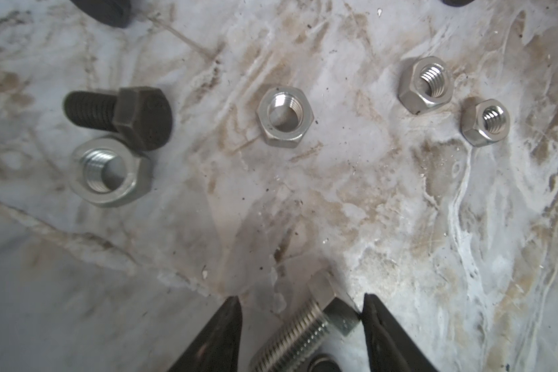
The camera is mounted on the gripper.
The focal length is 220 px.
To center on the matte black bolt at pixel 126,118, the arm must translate left.
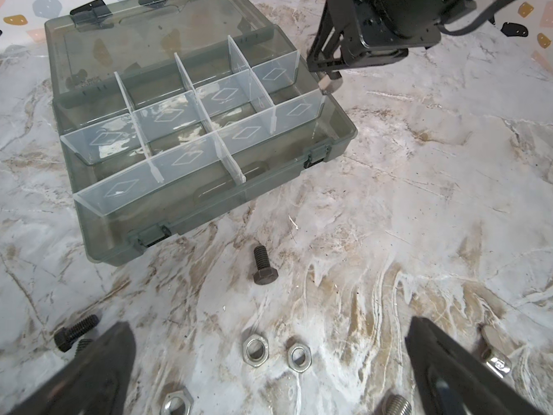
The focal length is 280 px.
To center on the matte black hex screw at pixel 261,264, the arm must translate left.
